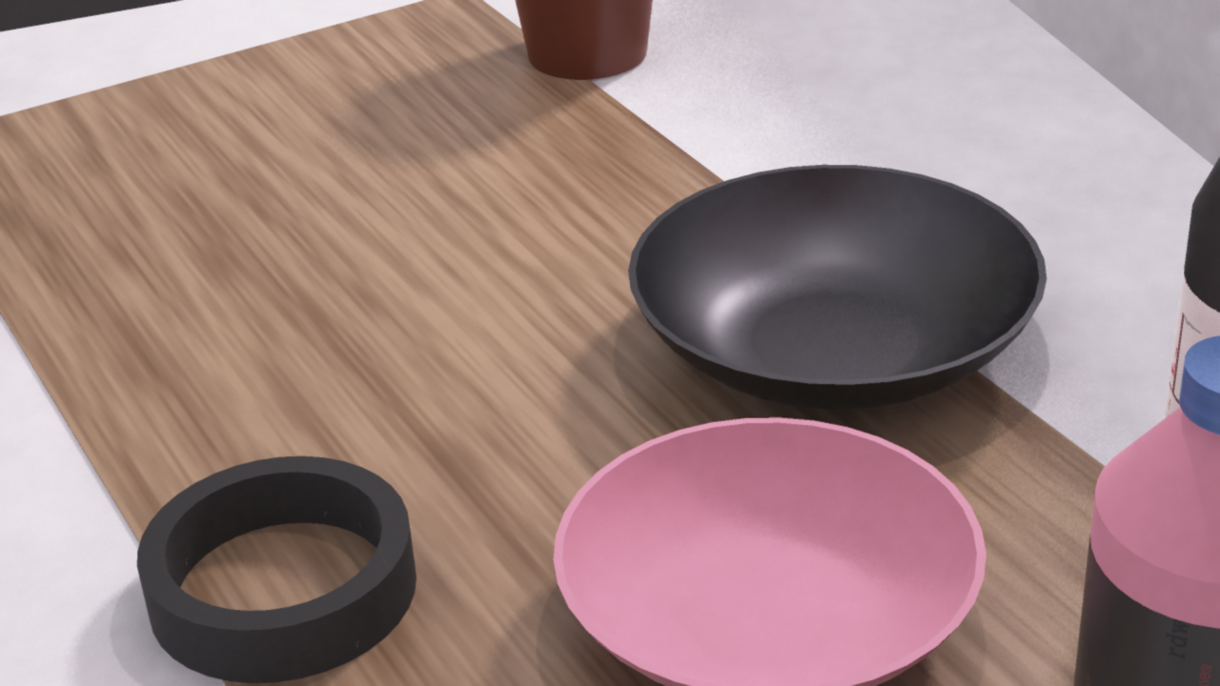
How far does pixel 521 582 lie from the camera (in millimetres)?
713

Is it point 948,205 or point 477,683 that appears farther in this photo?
point 948,205

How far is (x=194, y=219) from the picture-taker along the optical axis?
37.03 inches

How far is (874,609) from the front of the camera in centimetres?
68.6

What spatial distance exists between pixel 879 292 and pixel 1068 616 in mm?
207

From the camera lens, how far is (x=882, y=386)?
739 mm

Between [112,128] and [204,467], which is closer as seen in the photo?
[204,467]

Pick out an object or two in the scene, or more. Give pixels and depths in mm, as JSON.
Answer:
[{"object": "bowl", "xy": [769, 556], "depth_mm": 711}]

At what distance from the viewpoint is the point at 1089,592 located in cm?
57.6

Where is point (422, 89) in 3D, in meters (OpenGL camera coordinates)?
(-0.098, 0.132, -1.043)

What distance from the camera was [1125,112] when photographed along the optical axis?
98.6cm

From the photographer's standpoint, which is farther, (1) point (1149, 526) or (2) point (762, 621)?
(2) point (762, 621)

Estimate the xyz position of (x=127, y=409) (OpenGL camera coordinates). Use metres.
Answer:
(-0.197, -0.027, -0.814)

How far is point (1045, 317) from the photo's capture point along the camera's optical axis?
0.839 m

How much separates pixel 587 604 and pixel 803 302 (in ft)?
0.742

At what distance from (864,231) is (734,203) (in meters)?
0.058

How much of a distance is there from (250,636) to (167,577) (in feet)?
0.142

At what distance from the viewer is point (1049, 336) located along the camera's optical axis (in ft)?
2.714
